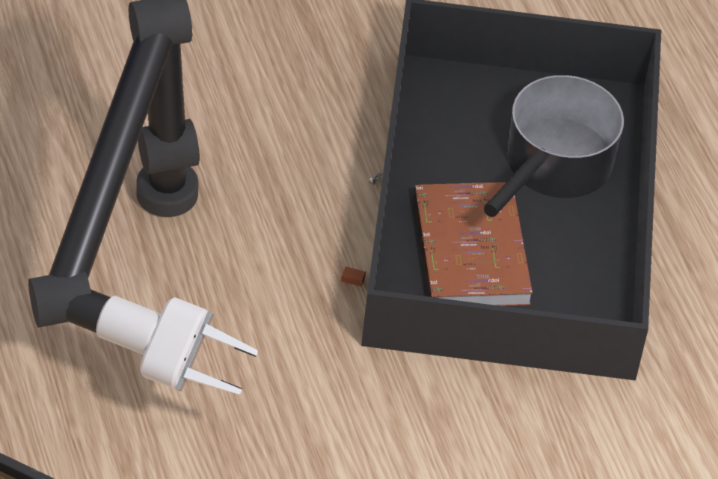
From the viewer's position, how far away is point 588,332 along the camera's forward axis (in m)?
3.85

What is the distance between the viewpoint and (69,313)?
3.76 meters

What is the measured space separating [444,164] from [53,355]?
69.5cm

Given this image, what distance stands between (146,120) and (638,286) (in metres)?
0.81

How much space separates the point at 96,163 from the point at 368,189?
49.5cm

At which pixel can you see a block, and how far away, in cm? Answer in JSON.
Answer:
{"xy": [353, 276], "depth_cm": 399.0}

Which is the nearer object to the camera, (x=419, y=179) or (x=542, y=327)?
(x=542, y=327)

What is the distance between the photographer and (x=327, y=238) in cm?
405.1

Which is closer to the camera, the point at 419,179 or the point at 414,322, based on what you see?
the point at 414,322

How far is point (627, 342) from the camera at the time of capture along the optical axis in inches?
151.75

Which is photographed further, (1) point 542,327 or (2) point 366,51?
(2) point 366,51

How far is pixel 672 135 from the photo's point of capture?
13.900 feet

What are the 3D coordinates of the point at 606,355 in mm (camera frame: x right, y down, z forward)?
(355, 166, 3882)

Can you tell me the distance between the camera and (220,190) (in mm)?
4097

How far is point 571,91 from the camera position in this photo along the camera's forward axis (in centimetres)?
418.9

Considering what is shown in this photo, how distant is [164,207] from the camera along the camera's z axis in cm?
403.4

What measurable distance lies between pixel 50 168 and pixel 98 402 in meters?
0.45

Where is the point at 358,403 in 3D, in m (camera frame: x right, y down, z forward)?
(-0.001, 0.232, 3.857)
